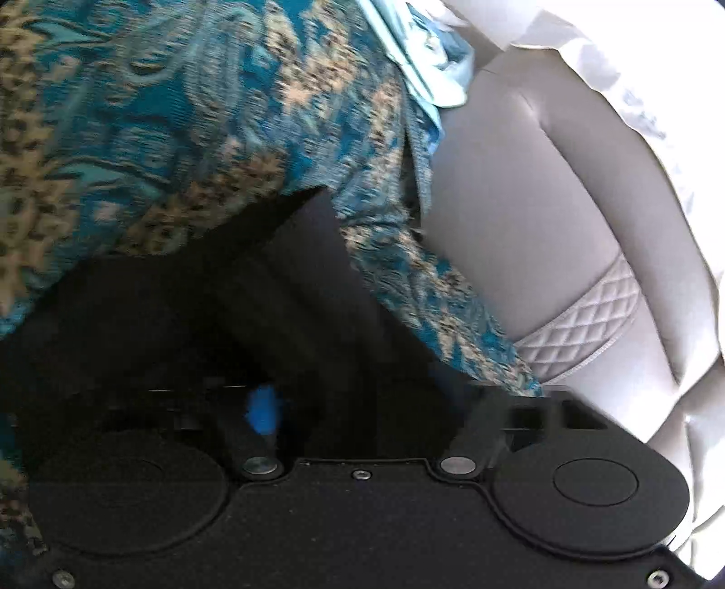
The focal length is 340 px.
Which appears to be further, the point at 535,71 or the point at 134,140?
the point at 535,71

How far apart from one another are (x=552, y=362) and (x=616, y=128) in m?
0.36

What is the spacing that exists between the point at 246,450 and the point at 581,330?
0.46 m

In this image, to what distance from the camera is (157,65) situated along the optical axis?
0.10 metres

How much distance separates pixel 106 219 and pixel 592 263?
19.46 inches

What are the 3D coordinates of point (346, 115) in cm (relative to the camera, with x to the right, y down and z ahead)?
(-1.1, -13.2, 24.0)

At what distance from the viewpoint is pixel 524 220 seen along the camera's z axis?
1.298 ft

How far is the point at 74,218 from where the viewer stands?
0.09 meters

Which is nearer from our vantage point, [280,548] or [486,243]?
[280,548]

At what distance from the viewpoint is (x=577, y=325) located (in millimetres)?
391

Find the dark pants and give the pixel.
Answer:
[290, 290]

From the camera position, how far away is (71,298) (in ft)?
0.28

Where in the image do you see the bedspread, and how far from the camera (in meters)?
(181, 113), 0.120 meters

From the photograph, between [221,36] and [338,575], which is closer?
[338,575]

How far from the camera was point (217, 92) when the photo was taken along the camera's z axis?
0.434 ft

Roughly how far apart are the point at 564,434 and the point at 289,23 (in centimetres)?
24.2

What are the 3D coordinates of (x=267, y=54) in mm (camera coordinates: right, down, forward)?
(-52, -130, 153)

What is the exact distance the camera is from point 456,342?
330mm

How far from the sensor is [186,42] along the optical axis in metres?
0.11
